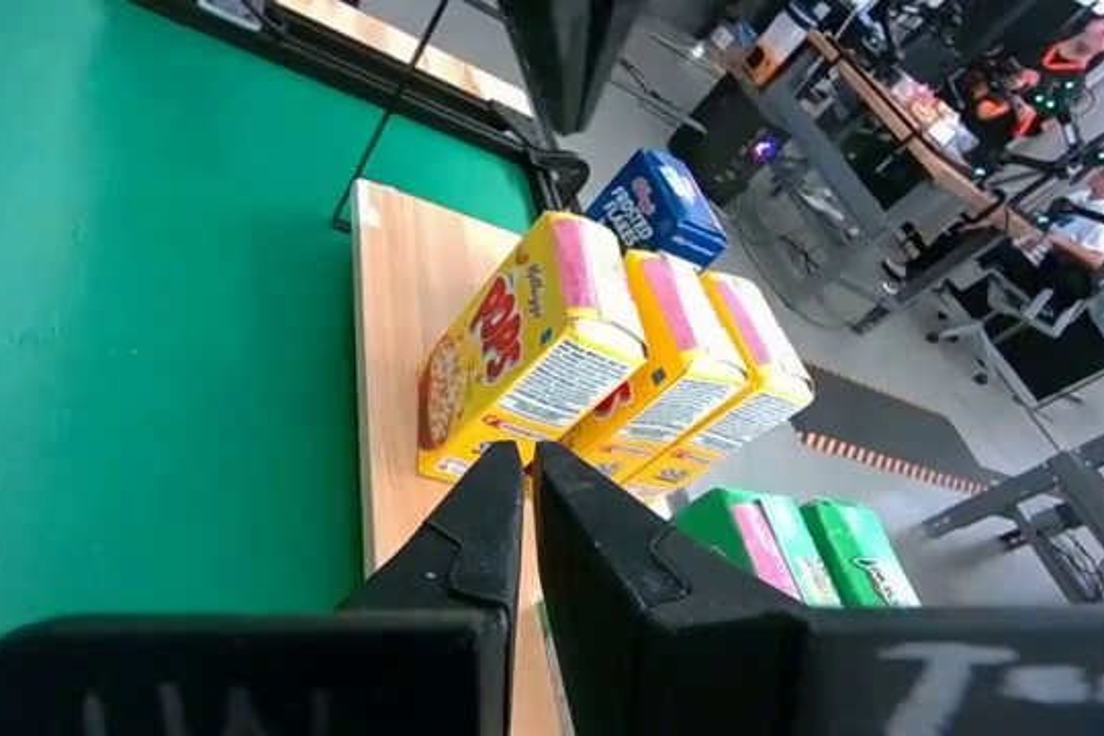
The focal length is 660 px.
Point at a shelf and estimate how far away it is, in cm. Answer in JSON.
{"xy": [389, 440], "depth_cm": 33.0}
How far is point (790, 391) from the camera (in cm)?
31.0
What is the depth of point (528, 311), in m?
0.278
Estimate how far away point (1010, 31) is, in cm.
318.3
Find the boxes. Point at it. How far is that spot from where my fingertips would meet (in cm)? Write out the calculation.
Where the fingertips would meet: pixel (542, 479), depth ≈ 10.9 cm
Boxes: pixel (532, 369), depth ≈ 26.6 cm
Forward = object depth - fingertip depth = 26.6 - 10.9 = 15.7 cm
Right of the fingertips ≈ 1.1 cm
Down from the fingertips ≈ -1.8 cm
Total distance = √(forward² + right² + down²) = √(15.7² + 1.1² + (-1.8)²) = 15.8 cm
